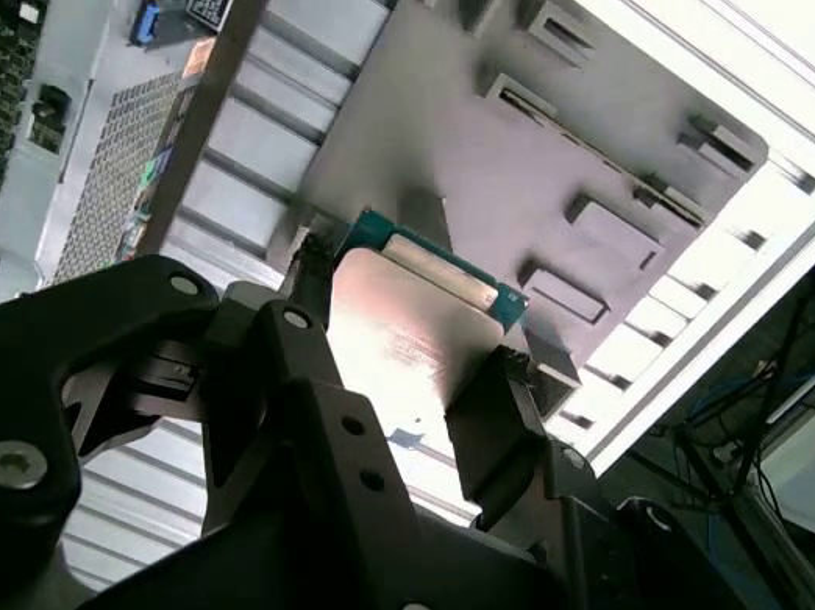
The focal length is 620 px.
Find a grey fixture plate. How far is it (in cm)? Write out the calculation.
Position in the image: (419, 124)
Edge pixels: (367, 61), (684, 249)
Span in pixels = √((684 - 367)² + (249 - 61)²) = 369 px
True span ≈ 21.7 cm
Depth = focal length · true span / span in pixels = 620 · 21.7 / 369 = 36.5 cm
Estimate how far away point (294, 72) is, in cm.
33.7
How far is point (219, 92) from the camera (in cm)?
32.7
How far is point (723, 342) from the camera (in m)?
0.41
